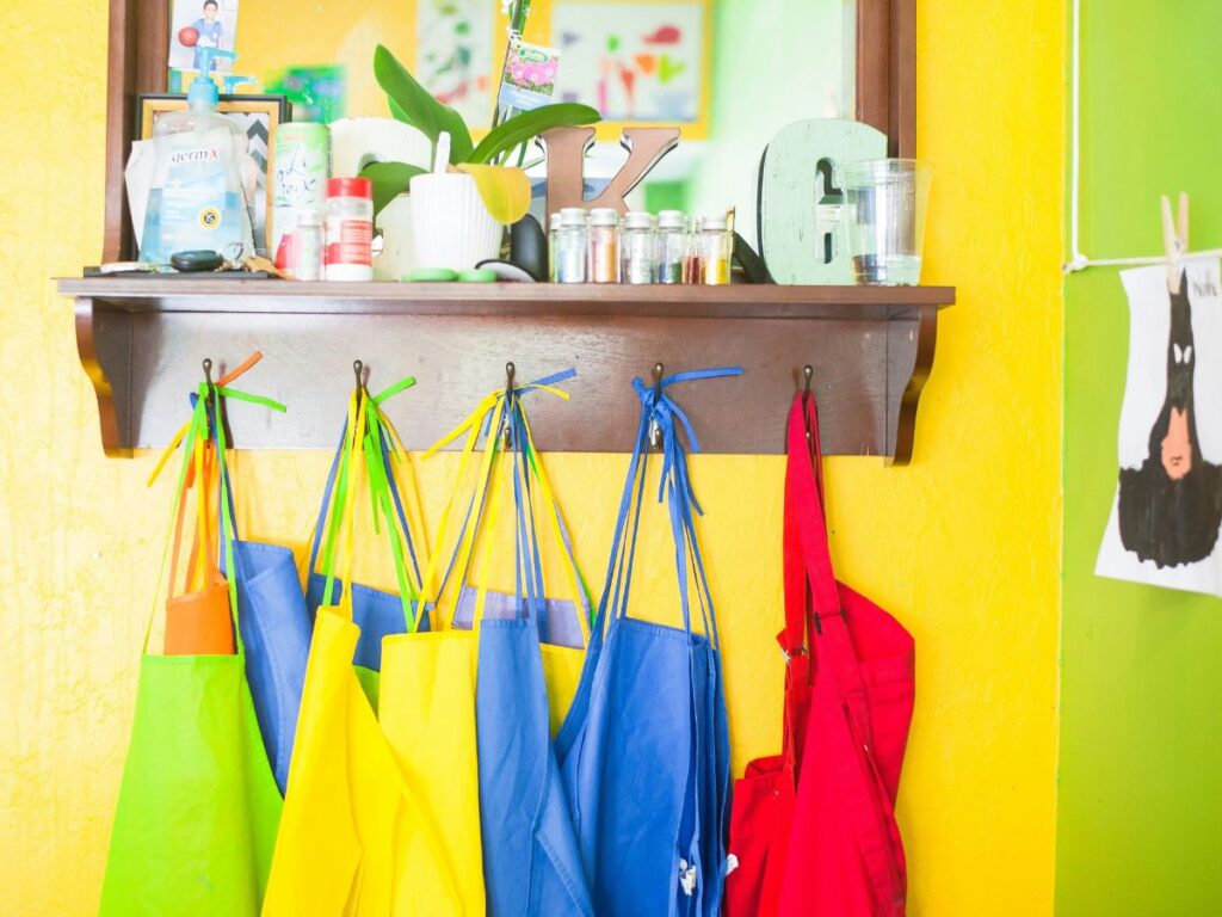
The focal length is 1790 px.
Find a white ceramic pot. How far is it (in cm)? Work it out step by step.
Pixel: (451, 222)
Edges: (423, 174), (475, 264)
Span in the image = sqrt((475 - 423)**2 + (264 - 174)**2) = 104 px
Actual span ~ 9.1 cm
Depth = focal length * actual span / span in the image = 1790 * 9.1 / 104 = 156.6 cm
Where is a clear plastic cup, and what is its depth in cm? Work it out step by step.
Pixel: (886, 219)
Edges: (883, 159), (888, 285)
Span in the image = sqrt((888 - 883)**2 + (285 - 159)**2) = 126 px
Actual span ~ 10.9 cm
Depth = focal length * actual span / span in the image = 1790 * 10.9 / 126 = 154.8 cm
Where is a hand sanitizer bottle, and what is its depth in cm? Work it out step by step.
Pixel: (195, 177)
Edges: (185, 251), (209, 48)
Span in the image = sqrt((209 - 185)**2 + (251 - 48)**2) = 204 px
Actual span ~ 18.0 cm
Depth = focal length * actual span / span in the image = 1790 * 18.0 / 204 = 157.9 cm
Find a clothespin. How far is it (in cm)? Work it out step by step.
Pixel: (1174, 240)
Edges: (1174, 295), (1179, 192)
Span in the image = sqrt((1179 - 1174)**2 + (295 - 192)**2) = 103 px
Actual span ~ 8.4 cm
Depth = focal length * actual span / span in the image = 1790 * 8.4 / 103 = 146.0 cm
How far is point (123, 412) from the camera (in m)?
1.639
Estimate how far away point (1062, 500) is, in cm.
170.0
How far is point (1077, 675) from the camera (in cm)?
168.1
